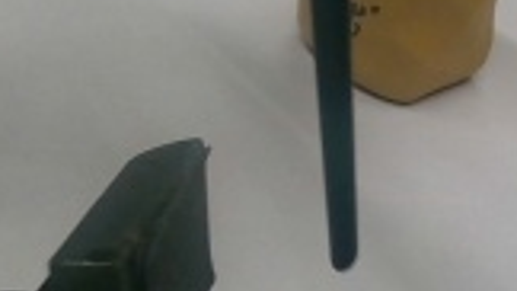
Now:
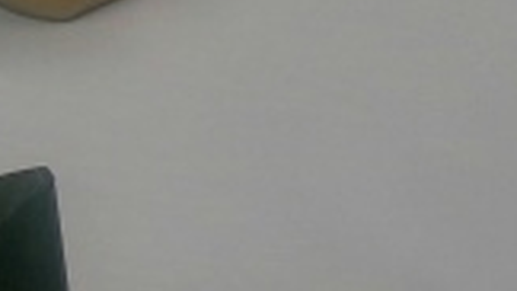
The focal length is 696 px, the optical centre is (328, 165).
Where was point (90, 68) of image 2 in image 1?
[441, 174]
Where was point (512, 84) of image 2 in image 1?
out of view
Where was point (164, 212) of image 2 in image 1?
out of view
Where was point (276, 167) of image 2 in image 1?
out of view
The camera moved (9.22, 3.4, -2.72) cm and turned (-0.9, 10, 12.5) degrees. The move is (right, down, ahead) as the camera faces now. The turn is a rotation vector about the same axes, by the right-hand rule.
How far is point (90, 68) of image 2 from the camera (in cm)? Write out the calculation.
Match in image 1: (441, 174)
Lens distortion: small
Corrected for the turn = (441, 174) rotated by (0.9, -10, -12.5) degrees = (318, 152)
Shift in x = 318 − 90 = 228 px
Pixels from centre = 318 − 328 = -10 px
Depth = (focal length × move right − pixels from centre × move ahead) / shift = (696 × 9.22 − (-10) × (-2.72)) / 228 = (6417.12 − 27.2) / 228 = 6389.92 / 228 = 28.0 cm
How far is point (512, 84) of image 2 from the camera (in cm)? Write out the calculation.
Match in image 1: out of view, so can't triangulate
Estimated depth ≈ 28.5 cm
